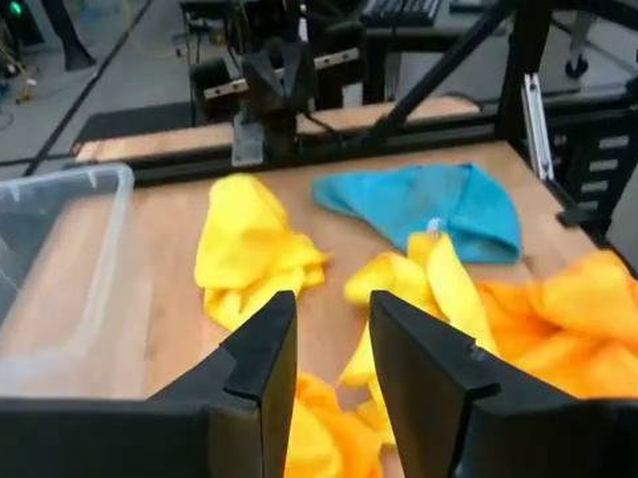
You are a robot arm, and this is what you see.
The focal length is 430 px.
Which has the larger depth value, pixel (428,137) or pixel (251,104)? pixel (428,137)
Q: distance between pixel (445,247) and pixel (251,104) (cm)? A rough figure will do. Straight line: 25 cm.
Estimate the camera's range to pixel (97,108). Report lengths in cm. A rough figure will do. 308 cm or so.
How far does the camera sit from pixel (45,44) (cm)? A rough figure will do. Its depth is about 415 cm.
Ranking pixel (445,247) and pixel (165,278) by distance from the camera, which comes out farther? Pixel (165,278) is more distant.
